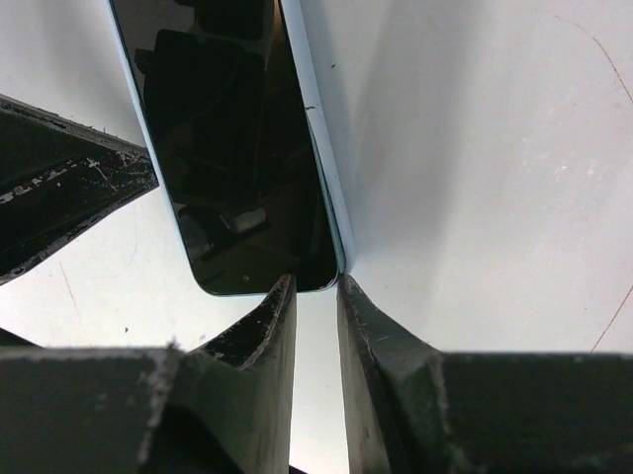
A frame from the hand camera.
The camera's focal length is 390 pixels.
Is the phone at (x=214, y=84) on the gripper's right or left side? Left.
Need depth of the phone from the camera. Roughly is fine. 0.14 m.
